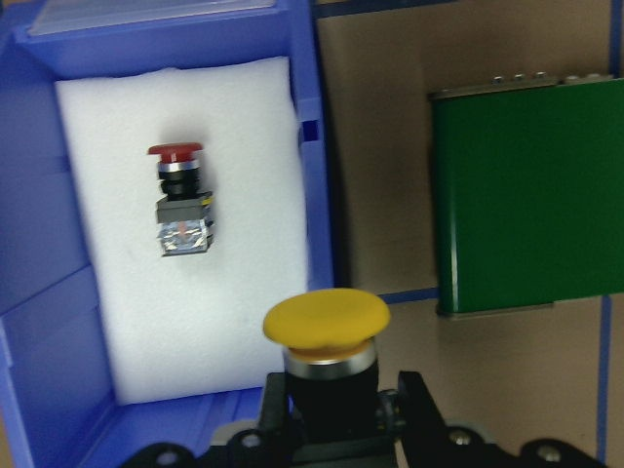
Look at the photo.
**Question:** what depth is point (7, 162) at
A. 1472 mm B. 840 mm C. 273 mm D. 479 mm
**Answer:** C

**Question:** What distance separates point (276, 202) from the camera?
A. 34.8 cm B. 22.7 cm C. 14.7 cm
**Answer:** A

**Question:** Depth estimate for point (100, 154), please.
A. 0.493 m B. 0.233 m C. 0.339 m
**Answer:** C

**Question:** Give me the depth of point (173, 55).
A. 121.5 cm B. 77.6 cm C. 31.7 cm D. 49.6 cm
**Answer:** C

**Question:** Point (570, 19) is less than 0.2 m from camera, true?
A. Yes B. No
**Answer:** B

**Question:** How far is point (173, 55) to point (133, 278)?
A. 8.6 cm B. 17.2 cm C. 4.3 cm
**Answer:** B

